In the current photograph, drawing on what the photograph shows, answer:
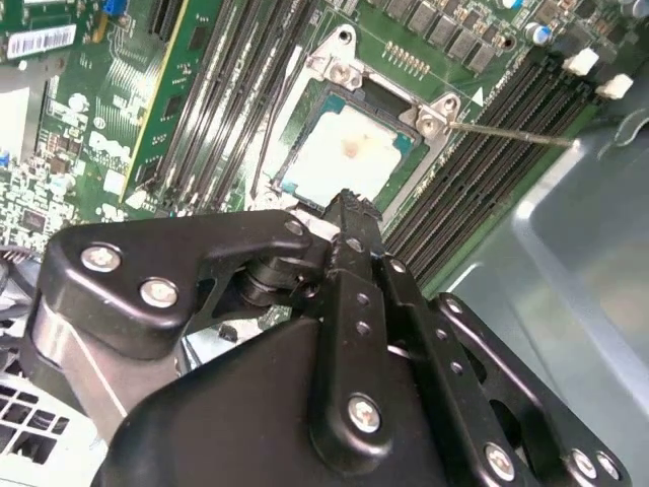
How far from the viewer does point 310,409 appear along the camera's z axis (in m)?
0.064

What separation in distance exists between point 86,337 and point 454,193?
0.579 ft

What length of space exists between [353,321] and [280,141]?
12.9 cm

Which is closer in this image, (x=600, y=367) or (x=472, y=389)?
(x=472, y=389)

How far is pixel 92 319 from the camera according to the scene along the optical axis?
6.4 centimetres

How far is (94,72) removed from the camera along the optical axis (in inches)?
6.90

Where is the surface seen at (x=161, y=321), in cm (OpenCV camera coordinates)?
(-2.6, 1.3, 6.5)

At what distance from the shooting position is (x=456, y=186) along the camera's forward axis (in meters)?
0.199

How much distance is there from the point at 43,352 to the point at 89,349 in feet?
0.049

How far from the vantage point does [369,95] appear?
179 mm

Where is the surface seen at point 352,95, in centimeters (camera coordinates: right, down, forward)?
(1.3, -6.4, 17.8)

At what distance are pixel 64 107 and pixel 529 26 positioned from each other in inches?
8.15

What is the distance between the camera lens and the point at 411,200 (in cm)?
20.9

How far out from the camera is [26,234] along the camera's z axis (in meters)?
0.223

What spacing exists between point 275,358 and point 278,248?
0.036 meters

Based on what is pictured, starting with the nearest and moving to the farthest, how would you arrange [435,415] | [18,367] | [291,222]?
[435,415]
[291,222]
[18,367]

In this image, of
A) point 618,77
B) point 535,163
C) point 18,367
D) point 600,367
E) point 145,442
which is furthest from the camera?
point 18,367

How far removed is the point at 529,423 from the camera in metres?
0.094

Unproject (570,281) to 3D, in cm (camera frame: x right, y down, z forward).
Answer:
(10.3, 1.7, 16.5)

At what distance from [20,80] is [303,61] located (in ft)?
0.338

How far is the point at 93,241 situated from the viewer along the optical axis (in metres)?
0.071

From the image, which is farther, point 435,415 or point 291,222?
point 291,222

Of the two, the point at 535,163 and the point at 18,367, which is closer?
the point at 535,163
